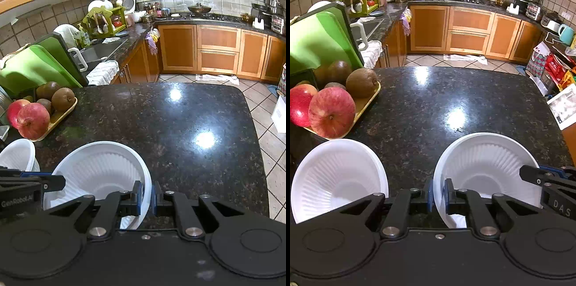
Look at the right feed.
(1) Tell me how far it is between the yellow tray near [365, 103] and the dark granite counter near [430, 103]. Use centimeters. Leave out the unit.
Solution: 11.9
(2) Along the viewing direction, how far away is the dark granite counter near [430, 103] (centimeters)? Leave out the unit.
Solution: 29.4
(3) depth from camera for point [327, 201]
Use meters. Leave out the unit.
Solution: 0.185
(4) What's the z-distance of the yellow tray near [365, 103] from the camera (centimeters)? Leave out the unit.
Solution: 28.1
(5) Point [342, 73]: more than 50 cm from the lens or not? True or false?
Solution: false
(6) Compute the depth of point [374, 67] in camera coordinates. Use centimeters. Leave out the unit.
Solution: 75.1
